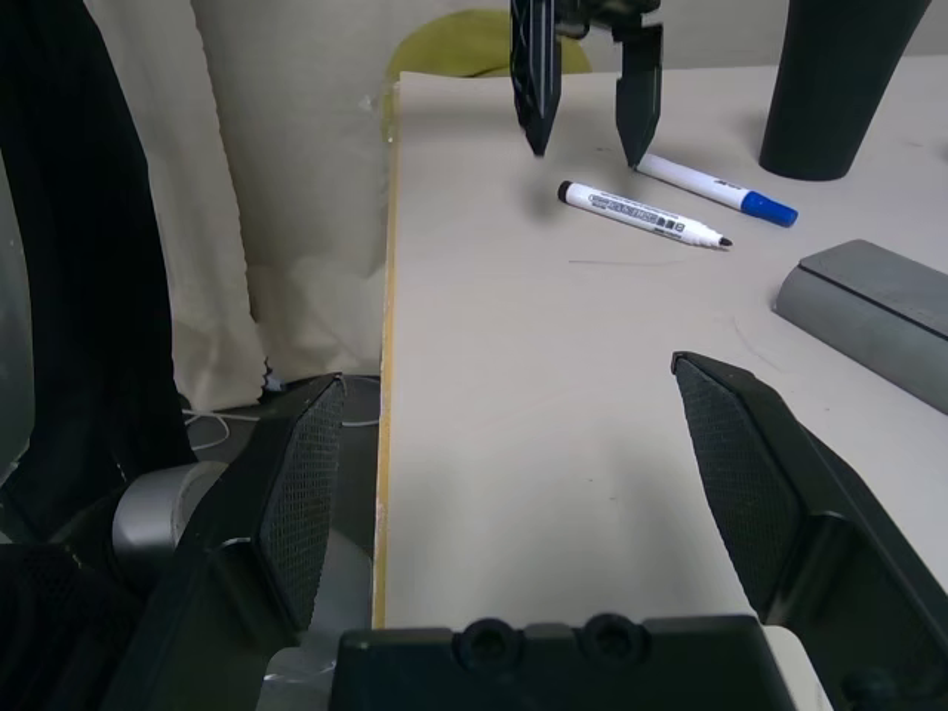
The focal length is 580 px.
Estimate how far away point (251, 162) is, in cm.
118.1
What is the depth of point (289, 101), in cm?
111.8
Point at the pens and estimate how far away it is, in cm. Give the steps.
Position in the image: (643, 217)
Edges: (558, 189), (730, 245)
Size in pixels = sqrt((730 - 558)^2 + (245 - 189)^2) = 181 px
Physical size: about 11.7 cm
Depth = focal length * physical size / size in pixels = 580 * 11.7 / 181 = 37.5 cm
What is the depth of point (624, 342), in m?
0.274
